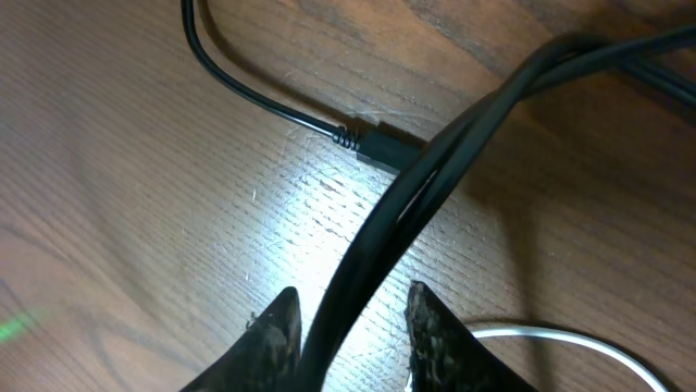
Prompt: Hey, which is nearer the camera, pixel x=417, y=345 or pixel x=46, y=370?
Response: pixel x=417, y=345

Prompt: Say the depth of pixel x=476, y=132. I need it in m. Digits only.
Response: 0.098

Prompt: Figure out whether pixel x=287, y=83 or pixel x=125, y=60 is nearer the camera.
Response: pixel x=287, y=83

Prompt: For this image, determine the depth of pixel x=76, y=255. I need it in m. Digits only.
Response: 0.205

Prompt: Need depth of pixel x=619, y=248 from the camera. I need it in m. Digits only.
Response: 0.108

